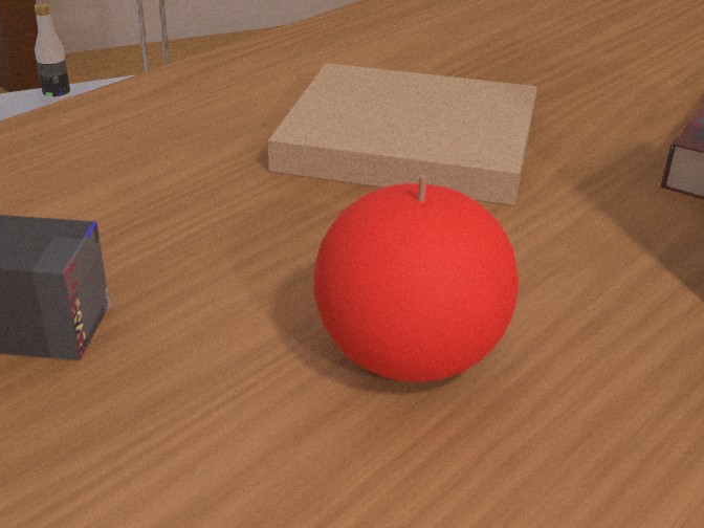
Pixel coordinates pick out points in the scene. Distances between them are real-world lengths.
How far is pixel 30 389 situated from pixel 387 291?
0.152 metres

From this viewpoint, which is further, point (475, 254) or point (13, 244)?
point (13, 244)

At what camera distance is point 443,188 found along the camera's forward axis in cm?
36.0

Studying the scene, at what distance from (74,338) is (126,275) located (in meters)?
0.066

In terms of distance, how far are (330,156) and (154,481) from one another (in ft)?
0.767

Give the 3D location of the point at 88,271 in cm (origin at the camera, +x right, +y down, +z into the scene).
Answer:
(-11.1, 0.3, 38.1)

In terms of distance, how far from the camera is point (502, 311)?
1.125 ft

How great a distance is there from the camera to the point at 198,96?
606 mm

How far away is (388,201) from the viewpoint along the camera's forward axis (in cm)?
34.8

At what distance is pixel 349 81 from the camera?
22.81 inches

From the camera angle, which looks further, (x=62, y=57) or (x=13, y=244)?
(x=62, y=57)

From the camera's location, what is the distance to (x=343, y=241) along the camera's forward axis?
0.344 meters

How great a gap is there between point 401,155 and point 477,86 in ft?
0.360

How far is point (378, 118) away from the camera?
533 mm

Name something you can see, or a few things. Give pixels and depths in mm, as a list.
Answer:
- box [408,131]: 520 mm

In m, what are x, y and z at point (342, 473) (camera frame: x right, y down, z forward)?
(-0.004, 0.076, 0.331)

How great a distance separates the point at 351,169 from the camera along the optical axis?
506 millimetres
